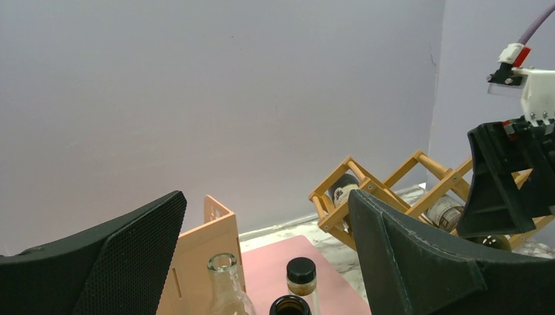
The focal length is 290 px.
Which sits in front relative to the camera, the spot at (372, 263) or the spot at (374, 87)?

The spot at (372, 263).

Looking at this photo, what's the depth of the spot at (308, 230)?

30.4 in.

Which object lies further away from the lens, the spot at (494, 142) or the spot at (390, 88)?

The spot at (390, 88).

need distance the spot at (308, 230) to the spot at (374, 87)

17.0 in.

Find the distance between the spot at (494, 142) and the spot at (348, 69).

21.0 in.

Find the real distance, not the image one, between the spot at (372, 263) and the spot at (493, 25).

33.8 in.

Given 56 in, is the spot at (493, 25) nearer the camera than that? Write 1 for yes and 0 for no.

1

